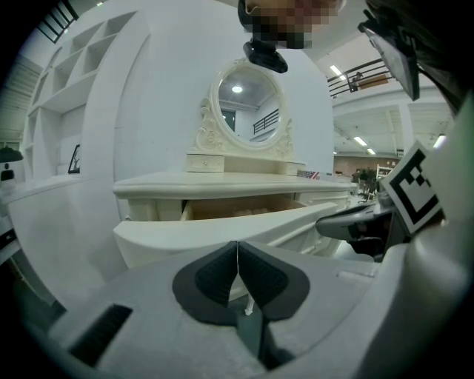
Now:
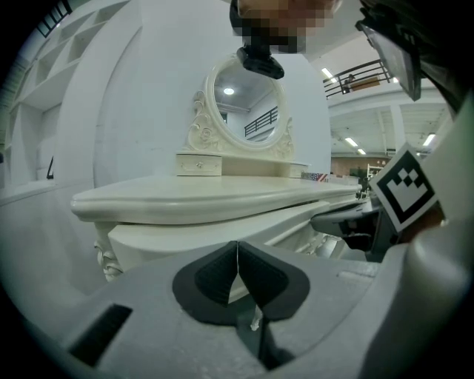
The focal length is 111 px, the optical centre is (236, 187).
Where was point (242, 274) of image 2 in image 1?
on the gripper
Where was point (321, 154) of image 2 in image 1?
[324, 153]
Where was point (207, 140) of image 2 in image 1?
[213, 141]
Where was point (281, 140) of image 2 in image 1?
[280, 140]
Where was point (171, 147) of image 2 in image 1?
[182, 147]
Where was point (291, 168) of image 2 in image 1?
[288, 166]
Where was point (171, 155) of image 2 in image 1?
[182, 154]
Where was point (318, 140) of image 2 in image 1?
[319, 139]
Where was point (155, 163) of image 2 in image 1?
[168, 161]
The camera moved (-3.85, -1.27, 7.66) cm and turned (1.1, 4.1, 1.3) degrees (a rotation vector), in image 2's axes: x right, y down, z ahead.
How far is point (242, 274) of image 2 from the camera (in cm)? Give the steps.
In image 1: it moves with the camera, so can't triangulate
Depth ≈ 9.2 cm
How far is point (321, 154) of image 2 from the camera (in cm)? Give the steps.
In image 1: (324, 153)
Lens distortion: too large to triangulate
Depth ≈ 89.0 cm
